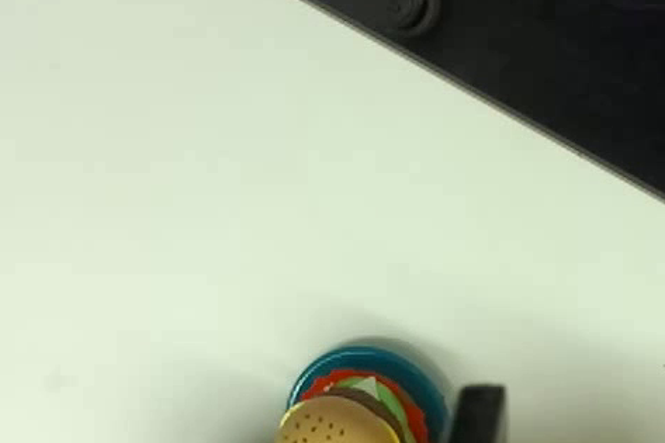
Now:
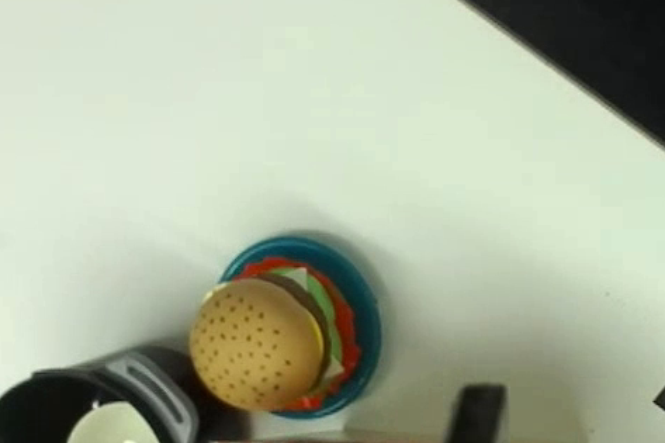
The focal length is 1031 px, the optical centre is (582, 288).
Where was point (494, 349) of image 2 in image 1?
[562, 431]
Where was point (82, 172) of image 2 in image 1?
[142, 307]
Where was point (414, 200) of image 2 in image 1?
[467, 298]
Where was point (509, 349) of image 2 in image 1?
[577, 429]
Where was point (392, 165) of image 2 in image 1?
[442, 267]
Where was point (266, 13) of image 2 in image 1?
[303, 137]
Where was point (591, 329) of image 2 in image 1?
[653, 401]
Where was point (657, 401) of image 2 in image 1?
out of view
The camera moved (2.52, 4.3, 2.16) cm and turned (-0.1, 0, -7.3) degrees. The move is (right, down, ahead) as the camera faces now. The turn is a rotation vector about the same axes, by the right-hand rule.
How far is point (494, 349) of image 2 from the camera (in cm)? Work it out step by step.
Match in image 1: (562, 431)
Lens distortion: small
Corrected for the turn = (562, 431) rotated by (0.1, 0, 7.3) degrees = (544, 425)
Shift in y = 425 − 349 = 76 px
Pixels from centre = 425 − 288 = 137 px
Depth = (focal length × move down − pixels from centre × move ahead) / shift = (1031 × 4.3 − 137 × 2.16) / 76 = (4433.3 − 295.92) / 76 = 4137.38 / 76 = 54.4 cm
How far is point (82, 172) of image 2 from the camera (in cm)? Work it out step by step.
Match in image 1: (142, 307)
Lens distortion: small
Corrected for the turn = (142, 307) rotated by (0.1, 0, 7.3) degrees = (143, 249)
Shift in y = 249 − 172 = 77 px
Pixels from centre = 249 − 288 = -39 px
Depth = (focal length × move down − pixels from centre × move ahead) / shift = (1031 × 4.3 − (-39) × 2.16) / 77 = (4433.3 − (-84.24)) / 77 = 4517.54 / 77 = 58.7 cm
